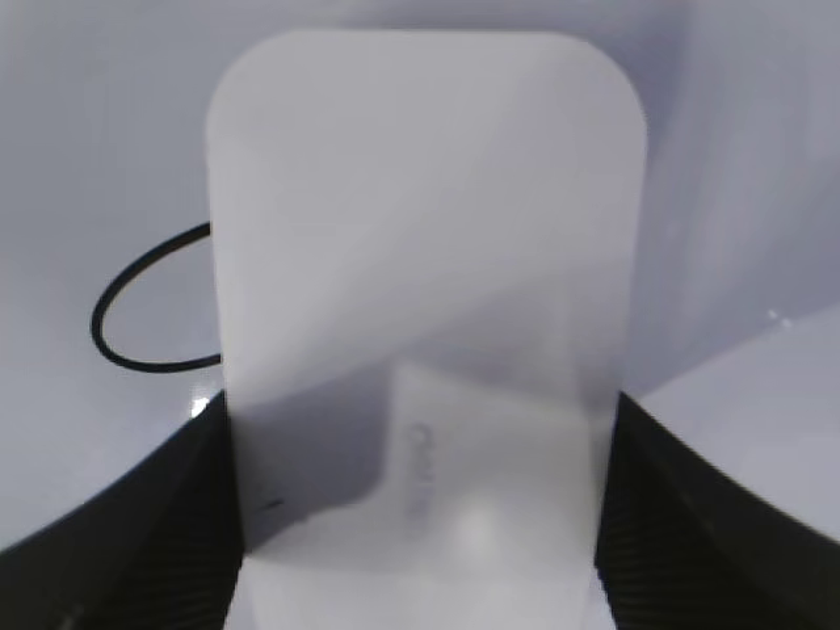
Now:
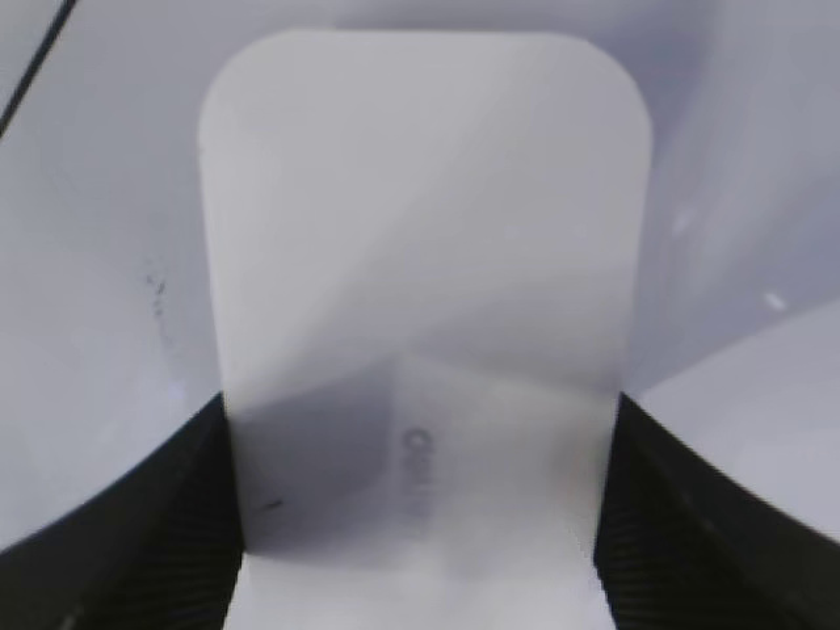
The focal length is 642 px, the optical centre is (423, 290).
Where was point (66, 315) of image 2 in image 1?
out of view
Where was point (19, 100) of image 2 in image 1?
out of view
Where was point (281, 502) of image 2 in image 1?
moved
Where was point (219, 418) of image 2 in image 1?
on the gripper
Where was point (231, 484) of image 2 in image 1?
on the gripper
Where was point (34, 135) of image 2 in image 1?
out of view
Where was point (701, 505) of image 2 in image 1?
on the gripper
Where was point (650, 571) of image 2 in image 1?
on the gripper
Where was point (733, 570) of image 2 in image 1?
on the gripper
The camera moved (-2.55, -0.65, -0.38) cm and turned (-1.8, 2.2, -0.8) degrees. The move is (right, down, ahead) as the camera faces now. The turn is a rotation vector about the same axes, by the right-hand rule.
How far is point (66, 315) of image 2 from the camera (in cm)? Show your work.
Match in image 1: out of view, so can't triangulate
Depth ~ 14.3 cm
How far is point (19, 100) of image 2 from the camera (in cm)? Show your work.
Match in image 1: out of view, so can't triangulate
Depth ~ 12.4 cm
